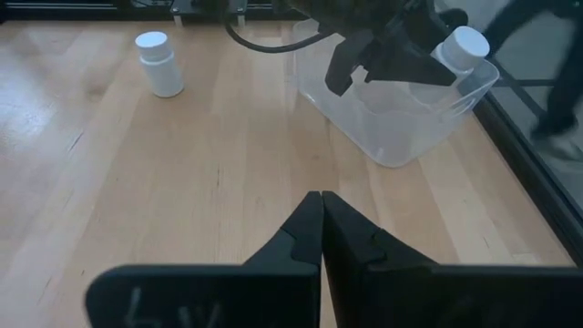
| the cap seen at [152, 44] width (real) | 3 centimeters |
| the cap seen at [152, 44] distance to camera | 34 centimeters |
